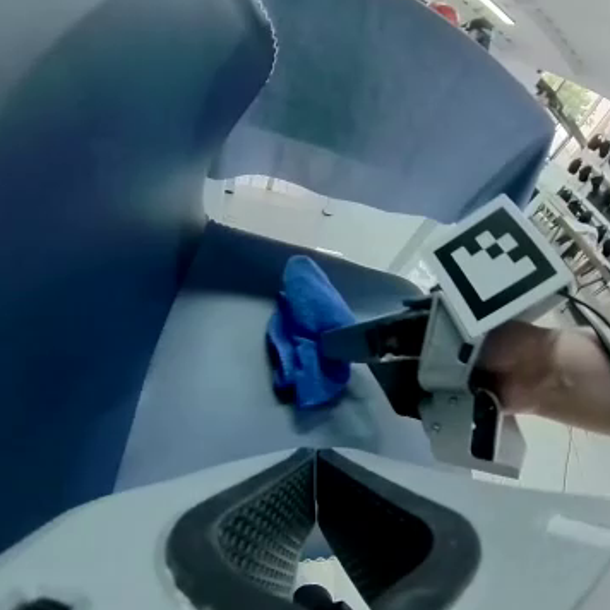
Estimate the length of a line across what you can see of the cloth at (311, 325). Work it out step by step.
Real size ≈ 14.0 cm
Edge pixels: (303, 408), (317, 265)
Size in the image = √((317 − 303)² + (408 − 265)²) = 144 px
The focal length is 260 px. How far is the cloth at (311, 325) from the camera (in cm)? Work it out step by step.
Depth = focal length × real size ÷ size in the image = 260 × 14.0 ÷ 144 = 25.3 cm
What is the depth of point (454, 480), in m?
0.071
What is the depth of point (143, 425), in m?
0.182
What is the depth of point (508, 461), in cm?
13.6
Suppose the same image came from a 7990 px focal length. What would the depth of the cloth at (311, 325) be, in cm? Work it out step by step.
Depth = focal length × real size ÷ size in the image = 7990 × 14.0 ÷ 144 = 776.8 cm
